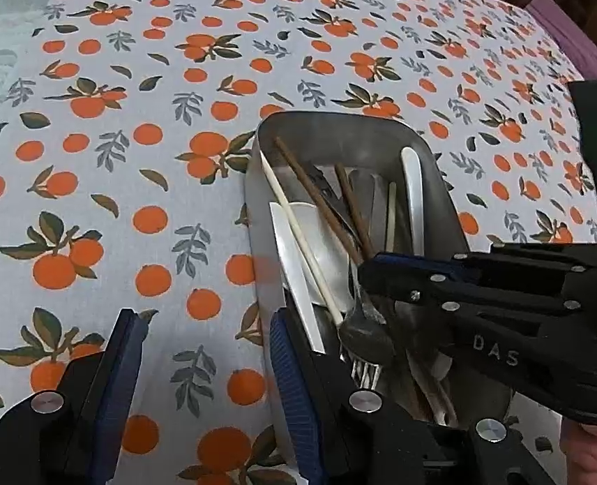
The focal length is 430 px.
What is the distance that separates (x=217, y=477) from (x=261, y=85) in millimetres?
299

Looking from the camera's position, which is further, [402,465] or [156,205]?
[156,205]

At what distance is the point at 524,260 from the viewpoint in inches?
7.40

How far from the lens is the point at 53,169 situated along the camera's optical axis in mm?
256

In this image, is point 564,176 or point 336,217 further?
point 564,176

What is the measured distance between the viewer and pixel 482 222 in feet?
1.114

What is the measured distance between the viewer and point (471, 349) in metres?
0.143

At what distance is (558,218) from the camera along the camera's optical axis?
37.7cm

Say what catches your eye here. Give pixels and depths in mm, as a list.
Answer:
- steel tray [334, 120]: 276 mm

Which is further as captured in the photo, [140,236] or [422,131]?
[422,131]

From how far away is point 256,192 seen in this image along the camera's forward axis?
0.826 ft

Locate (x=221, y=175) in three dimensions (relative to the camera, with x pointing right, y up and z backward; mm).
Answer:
(-53, 46, -290)

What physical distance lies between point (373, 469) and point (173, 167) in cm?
25.5

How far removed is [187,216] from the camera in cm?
26.7

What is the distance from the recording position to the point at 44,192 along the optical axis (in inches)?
9.68

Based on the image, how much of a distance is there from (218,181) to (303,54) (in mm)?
184

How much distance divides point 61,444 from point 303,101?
330mm

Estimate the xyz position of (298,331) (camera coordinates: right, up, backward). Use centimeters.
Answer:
(0.0, -2.4, -11.7)
